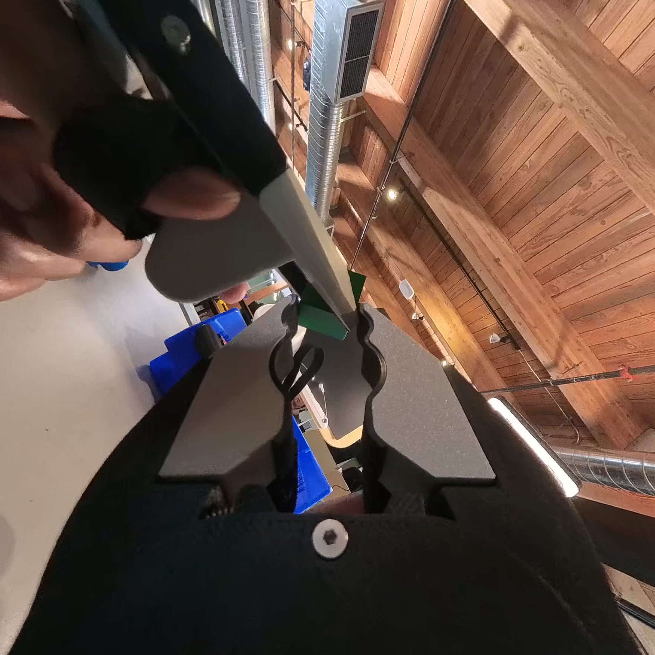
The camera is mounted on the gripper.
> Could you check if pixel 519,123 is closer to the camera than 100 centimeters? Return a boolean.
false
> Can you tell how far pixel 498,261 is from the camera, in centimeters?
That's 272.3 centimeters.
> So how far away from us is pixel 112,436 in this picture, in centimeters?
Close to 18.7 centimeters.
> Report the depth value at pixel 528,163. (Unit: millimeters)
The camera is 2347 millimeters from pixel 528,163.
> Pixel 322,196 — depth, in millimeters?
Roughly 4138 millimeters.
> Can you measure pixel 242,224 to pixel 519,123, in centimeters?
My estimate is 302.8 centimeters.
